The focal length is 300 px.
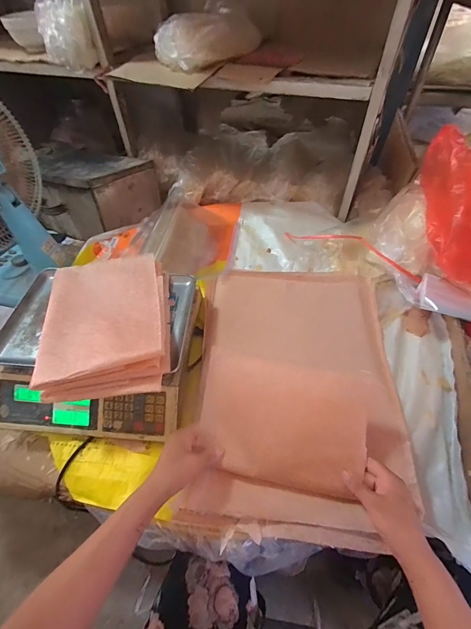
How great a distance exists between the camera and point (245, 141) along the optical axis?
113.2 cm

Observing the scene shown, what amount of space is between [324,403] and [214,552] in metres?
0.287

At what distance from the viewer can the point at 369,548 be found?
440mm

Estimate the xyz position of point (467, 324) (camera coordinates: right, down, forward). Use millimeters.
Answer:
(479, 20, 612)

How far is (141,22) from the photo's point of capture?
89.7cm

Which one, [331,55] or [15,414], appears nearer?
[15,414]

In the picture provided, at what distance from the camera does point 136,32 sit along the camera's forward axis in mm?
903

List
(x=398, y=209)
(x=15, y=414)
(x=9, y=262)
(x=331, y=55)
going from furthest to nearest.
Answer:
(x=331, y=55) → (x=9, y=262) → (x=398, y=209) → (x=15, y=414)

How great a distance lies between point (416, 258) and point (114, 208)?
0.849 m

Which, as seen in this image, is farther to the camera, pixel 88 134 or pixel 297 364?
pixel 88 134

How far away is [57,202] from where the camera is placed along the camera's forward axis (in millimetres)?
924

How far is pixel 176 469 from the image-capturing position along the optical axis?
0.405 metres

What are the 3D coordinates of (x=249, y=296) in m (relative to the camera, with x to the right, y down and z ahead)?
(0.034, -0.042, 0.694)

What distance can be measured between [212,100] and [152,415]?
1.206m

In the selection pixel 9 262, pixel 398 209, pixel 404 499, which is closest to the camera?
pixel 404 499

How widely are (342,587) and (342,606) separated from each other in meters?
0.037

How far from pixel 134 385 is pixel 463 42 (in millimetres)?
2067

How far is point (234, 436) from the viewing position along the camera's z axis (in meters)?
0.461

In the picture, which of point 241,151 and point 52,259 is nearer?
point 52,259

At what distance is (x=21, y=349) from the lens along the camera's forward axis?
531mm

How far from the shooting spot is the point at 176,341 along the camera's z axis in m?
0.536

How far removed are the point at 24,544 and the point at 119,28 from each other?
1.516 metres

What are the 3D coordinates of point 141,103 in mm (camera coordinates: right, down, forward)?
(-379, -849, 1189)
